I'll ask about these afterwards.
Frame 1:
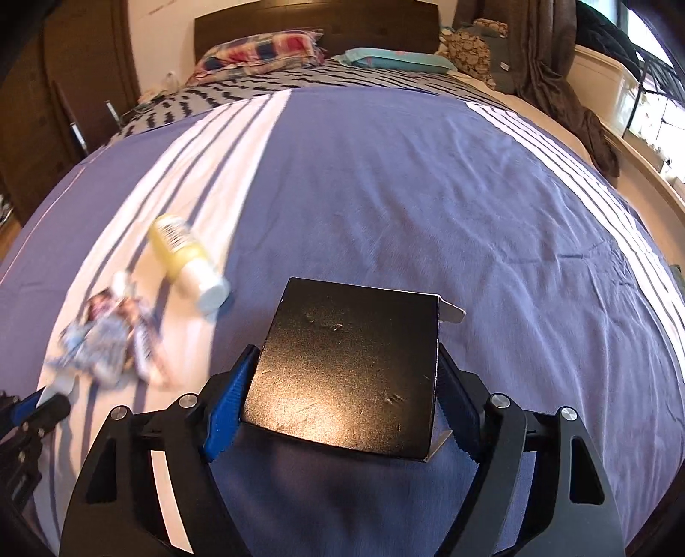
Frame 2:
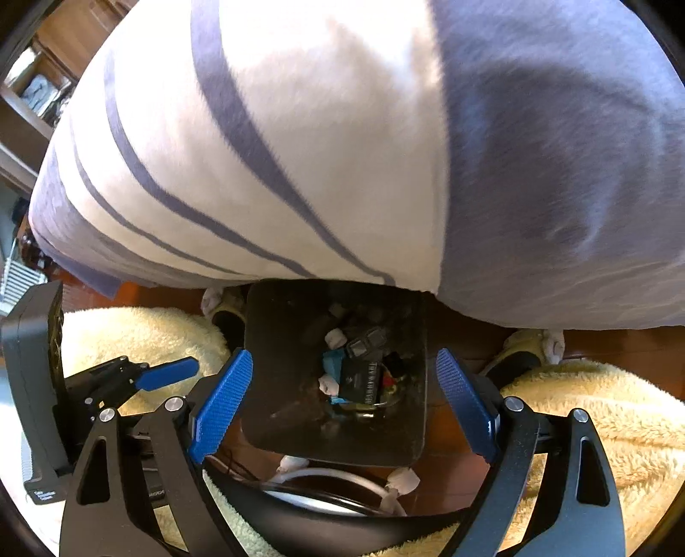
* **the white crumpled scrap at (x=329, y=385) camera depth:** 0.42m.
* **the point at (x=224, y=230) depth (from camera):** 0.11m.
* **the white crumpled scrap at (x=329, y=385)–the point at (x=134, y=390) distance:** 0.33m.
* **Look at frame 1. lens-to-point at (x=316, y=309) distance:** 0.11m.
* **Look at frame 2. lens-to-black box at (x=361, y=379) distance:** 0.41m.
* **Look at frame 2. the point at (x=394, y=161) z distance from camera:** 0.05m.
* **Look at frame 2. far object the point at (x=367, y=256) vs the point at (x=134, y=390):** The point at (x=134, y=390).
